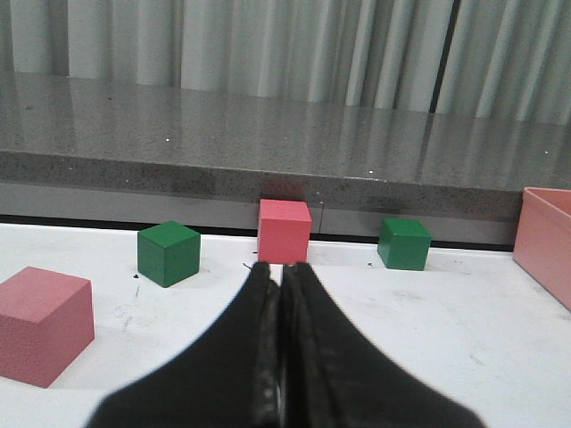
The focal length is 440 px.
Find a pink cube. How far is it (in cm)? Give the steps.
Pixel: (40, 322)
Edge pixels: (47, 270), (47, 386)
Apparent size = 386 - 270 = 116 px
Actual size ≈ 8.9 cm
Distance from the camera = focal length * actual size / apparent size = 440 * 8.9 / 116 = 33.8 cm
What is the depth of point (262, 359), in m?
0.072
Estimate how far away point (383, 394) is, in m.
0.062
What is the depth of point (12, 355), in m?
0.322
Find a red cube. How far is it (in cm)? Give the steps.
Pixel: (284, 231)
Edge pixels: (258, 231), (310, 233)
Apparent size = sqrt((310 - 258)^2 + (233 - 231)^2) = 52 px
Actual size ≈ 6.1 cm
Distance from the camera = focal length * actual size / apparent size = 440 * 6.1 / 52 = 51.6 cm
